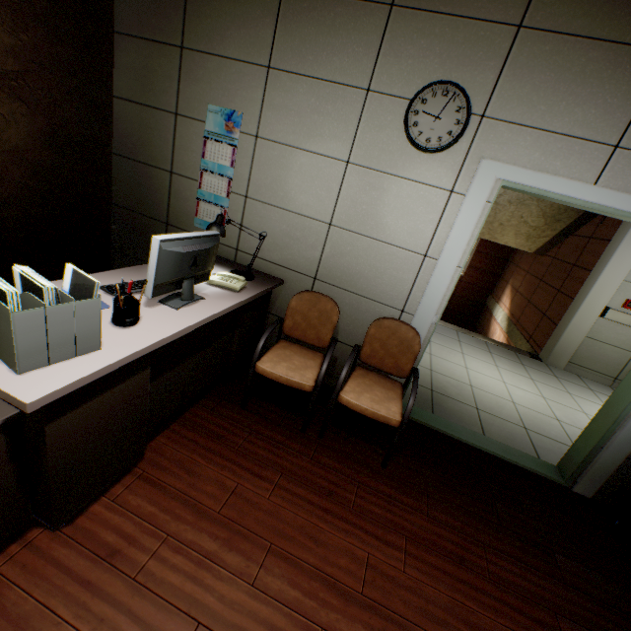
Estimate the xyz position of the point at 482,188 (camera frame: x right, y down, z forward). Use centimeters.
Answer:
(118, -89, 222)

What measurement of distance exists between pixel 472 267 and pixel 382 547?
9.65 m

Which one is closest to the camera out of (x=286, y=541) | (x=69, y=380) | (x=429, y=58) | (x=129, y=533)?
(x=69, y=380)

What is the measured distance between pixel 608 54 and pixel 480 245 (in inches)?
332

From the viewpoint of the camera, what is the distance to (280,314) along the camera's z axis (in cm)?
306

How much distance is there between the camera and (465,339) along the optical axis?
540cm

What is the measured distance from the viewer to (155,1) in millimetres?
2568

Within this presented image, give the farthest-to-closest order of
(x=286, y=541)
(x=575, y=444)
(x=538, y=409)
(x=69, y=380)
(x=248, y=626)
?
(x=538, y=409)
(x=575, y=444)
(x=286, y=541)
(x=248, y=626)
(x=69, y=380)

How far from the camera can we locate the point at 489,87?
2064 millimetres

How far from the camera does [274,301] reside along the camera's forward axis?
3.04 m

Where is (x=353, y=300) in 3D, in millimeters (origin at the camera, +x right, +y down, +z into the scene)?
(335, -135, 2787)

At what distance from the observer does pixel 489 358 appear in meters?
4.90

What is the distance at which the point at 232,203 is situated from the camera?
2.88m

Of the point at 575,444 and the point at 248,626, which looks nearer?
the point at 248,626

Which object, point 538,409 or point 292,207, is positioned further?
point 538,409

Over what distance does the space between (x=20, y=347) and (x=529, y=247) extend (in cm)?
853

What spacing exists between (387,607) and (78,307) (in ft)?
6.40

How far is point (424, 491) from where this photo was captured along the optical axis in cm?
223

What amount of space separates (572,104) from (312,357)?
7.90 ft

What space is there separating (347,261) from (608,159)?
1.80 m

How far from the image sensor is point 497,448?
2859mm

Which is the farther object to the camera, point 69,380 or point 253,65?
point 253,65

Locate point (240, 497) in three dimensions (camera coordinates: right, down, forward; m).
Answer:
(-0.44, 1.06, 1.84)
